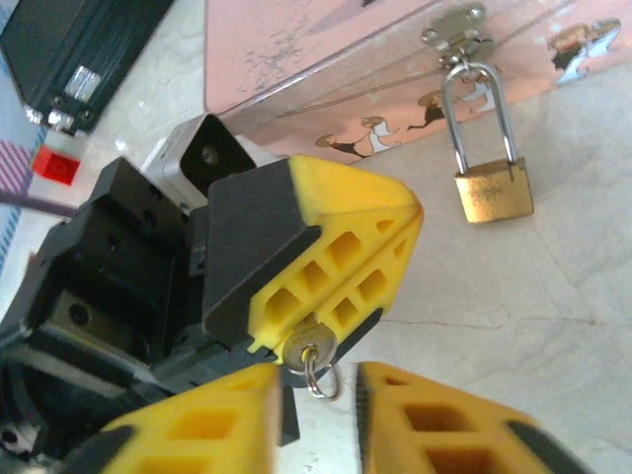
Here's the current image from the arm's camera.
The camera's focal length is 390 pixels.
If this photo were flipped left-to-right, on which side would the padlock appear, right or left?
left
Someone sees this photo directly on a screen. Which half, left or right, should they look at to find the padlock?
right
